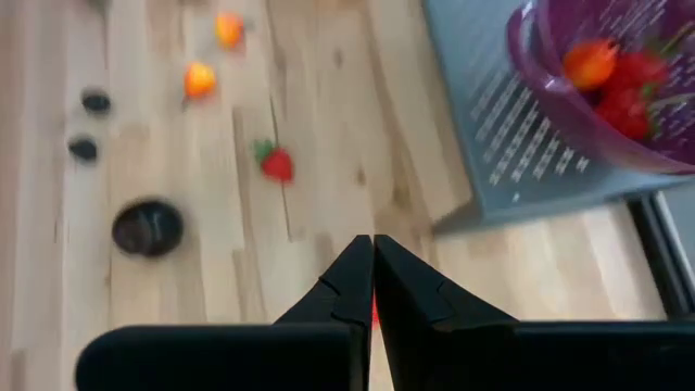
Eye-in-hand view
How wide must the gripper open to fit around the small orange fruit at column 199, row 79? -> 0.03 m
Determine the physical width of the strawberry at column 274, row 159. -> 0.03 m
